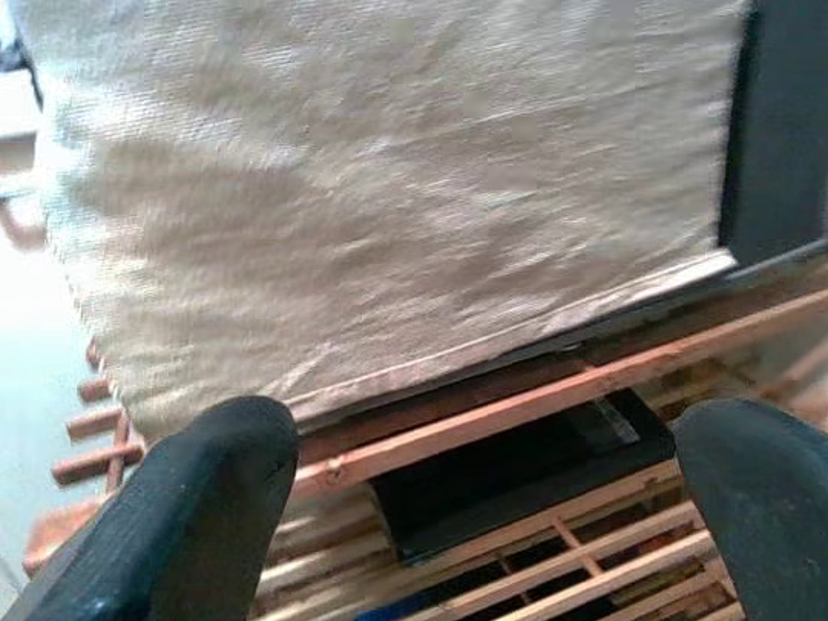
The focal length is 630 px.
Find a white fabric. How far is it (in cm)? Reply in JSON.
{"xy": [324, 201], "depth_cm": 26.4}
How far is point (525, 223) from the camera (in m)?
0.303
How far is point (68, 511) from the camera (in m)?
0.311
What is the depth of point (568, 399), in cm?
36.3
